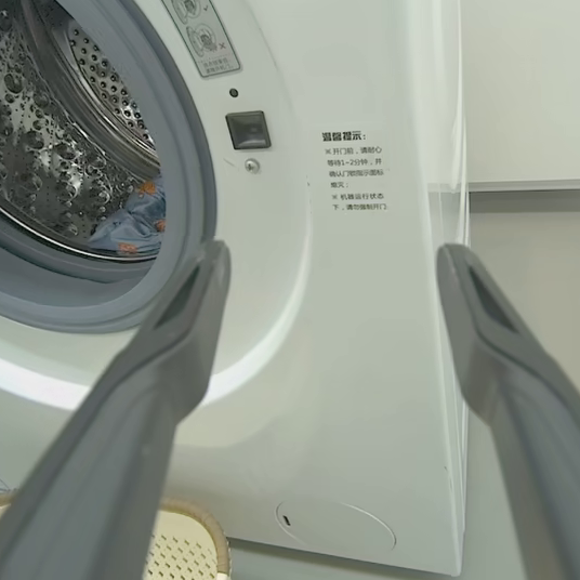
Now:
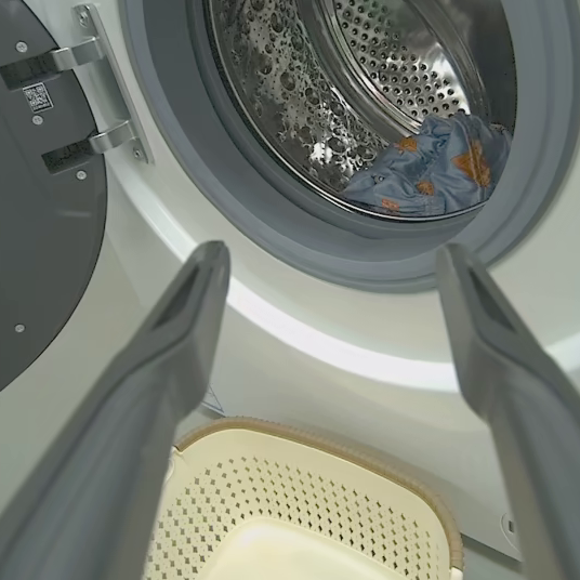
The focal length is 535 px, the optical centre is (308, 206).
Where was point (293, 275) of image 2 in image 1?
[34, 332]
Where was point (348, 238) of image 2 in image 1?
[84, 285]
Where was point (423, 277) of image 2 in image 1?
[142, 309]
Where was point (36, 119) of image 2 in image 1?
out of view
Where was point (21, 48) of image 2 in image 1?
out of view
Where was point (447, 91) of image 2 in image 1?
hidden
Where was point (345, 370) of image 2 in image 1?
hidden
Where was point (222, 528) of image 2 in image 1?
out of view
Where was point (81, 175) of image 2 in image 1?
out of view
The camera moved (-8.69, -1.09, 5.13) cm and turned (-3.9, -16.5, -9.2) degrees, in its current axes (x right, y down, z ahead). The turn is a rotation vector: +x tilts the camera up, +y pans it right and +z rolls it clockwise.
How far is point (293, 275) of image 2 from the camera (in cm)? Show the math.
Match in image 1: (34, 332)
Lens distortion: small
Without the rotation = (34, 332) rotated by (3.9, 16.5, 9.2) degrees = (197, 255)
Parallax in x = 197 − 293 = -96 px
Pixels from centre = 197 − 308 = -111 px
Depth = (focal length × move right − pixels from centre × move ahead) ÷ parallax = (535 × (-8.69) − (-111) × 5.13) ÷ (-96) = (-4649.15 − (-569.43)) ÷ (-96) = -4079.72 ÷ (-96) = 42.5 cm
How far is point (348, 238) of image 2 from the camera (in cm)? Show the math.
Match in image 1: (84, 285)
Lens distortion: small
Without the rotation = (84, 285) rotated by (3.9, 16.5, 9.2) degrees = (244, 222)
Parallax in x = 244 − 348 = -104 px
Pixels from centre = 244 − 308 = -64 px
Depth = (focal length × move right − pixels from centre × move ahead) ÷ parallax = (535 × (-8.69) − (-64) × 5.13) ÷ (-104) = (-4649.15 − (-328.32)) ÷ (-104) = -4320.83 ÷ (-104) = 41.5 cm
